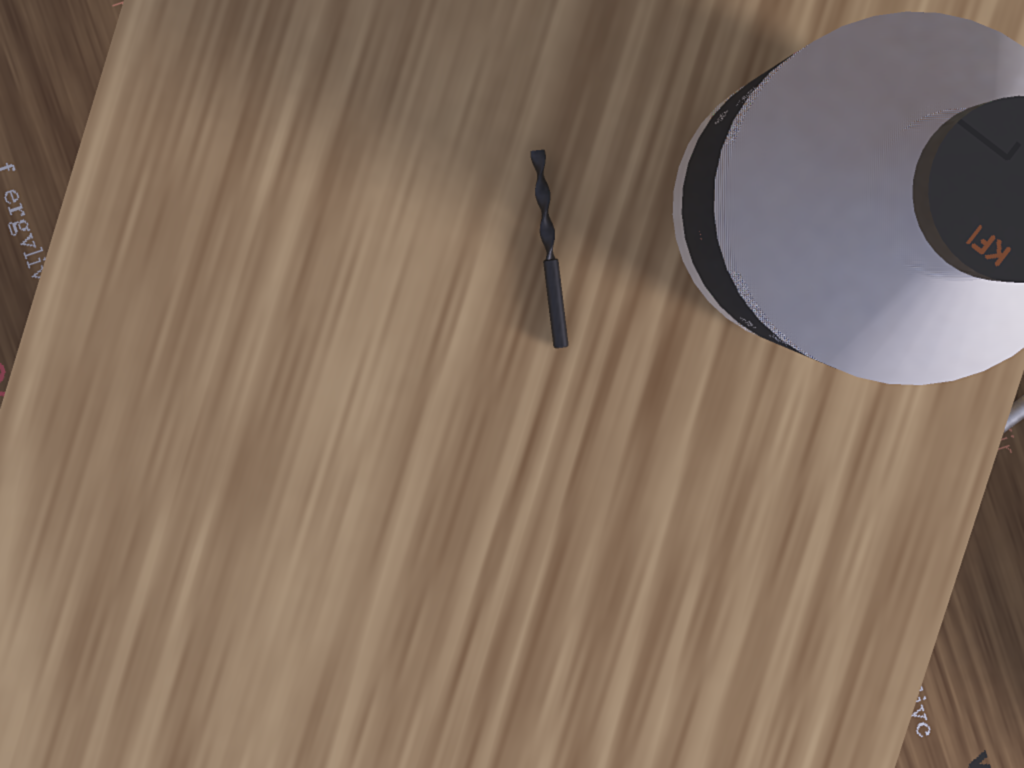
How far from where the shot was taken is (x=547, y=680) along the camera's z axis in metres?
0.731

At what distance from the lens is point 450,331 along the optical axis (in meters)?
0.725

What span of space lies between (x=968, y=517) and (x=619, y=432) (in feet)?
0.325

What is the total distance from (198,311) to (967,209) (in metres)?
0.342

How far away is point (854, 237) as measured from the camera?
495mm

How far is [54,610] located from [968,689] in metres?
0.461

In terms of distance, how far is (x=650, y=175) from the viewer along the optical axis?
72.3cm

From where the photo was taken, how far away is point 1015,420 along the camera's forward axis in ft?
3.450

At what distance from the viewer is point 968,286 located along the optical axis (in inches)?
19.30

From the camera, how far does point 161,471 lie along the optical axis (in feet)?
2.387

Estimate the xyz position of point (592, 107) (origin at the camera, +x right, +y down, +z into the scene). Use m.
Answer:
(0.022, -0.076, 0.722)

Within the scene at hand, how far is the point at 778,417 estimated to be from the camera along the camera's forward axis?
72.7cm

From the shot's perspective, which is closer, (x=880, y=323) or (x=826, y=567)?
(x=880, y=323)

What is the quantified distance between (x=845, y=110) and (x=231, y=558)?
28.3 cm

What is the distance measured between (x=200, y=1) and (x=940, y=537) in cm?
25.1

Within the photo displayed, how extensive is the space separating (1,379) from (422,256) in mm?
381

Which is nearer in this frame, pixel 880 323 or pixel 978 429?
pixel 880 323

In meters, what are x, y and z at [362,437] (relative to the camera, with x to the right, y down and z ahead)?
(-0.041, 0.015, 0.727)

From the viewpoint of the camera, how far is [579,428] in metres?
0.727

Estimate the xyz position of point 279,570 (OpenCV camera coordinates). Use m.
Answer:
(-0.064, 0.052, 0.729)

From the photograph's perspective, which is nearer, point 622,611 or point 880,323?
point 880,323
